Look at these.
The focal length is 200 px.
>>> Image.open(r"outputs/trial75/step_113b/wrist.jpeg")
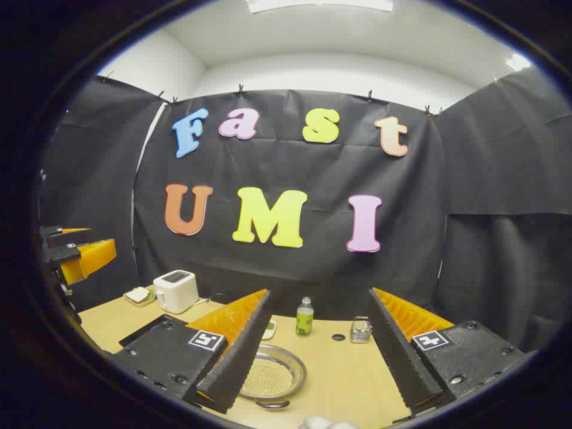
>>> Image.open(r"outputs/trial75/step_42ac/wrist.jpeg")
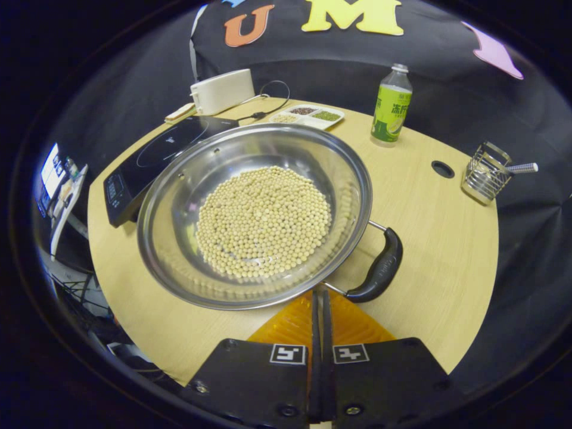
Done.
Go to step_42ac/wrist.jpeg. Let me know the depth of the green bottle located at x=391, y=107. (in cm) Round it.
Roughly 25 cm.
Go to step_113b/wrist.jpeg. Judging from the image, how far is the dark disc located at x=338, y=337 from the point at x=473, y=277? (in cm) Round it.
Roughly 65 cm.
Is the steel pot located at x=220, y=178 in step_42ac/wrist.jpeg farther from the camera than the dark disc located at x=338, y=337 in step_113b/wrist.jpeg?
No.
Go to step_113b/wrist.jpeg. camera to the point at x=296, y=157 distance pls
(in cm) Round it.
Roughly 96 cm.
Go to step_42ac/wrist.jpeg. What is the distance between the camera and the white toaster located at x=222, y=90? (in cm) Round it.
Roughly 50 cm.
